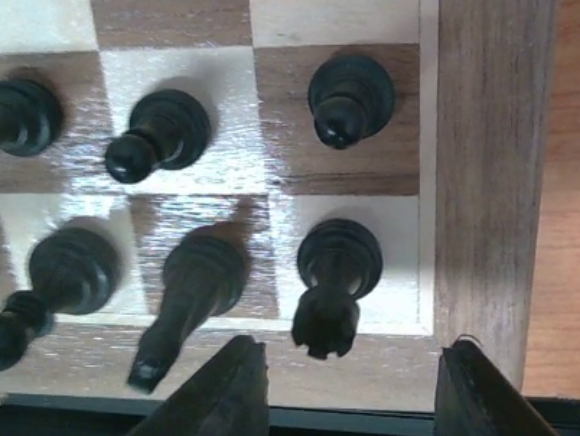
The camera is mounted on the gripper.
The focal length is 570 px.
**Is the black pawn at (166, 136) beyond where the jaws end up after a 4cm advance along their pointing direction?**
no

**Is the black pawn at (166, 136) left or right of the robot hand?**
left

